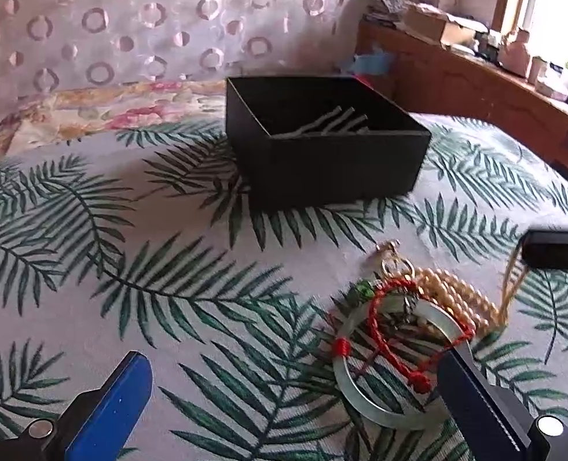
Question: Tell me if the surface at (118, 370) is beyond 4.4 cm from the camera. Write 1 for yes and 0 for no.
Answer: 1

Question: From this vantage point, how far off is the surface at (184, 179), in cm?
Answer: 26.3

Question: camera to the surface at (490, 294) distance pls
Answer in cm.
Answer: 19.7

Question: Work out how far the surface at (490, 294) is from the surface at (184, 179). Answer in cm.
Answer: 23.1

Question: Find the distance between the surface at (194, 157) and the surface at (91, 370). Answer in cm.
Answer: 19.6

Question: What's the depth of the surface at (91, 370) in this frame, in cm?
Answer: 13.9

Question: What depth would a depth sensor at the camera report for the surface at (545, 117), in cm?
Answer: 103.7

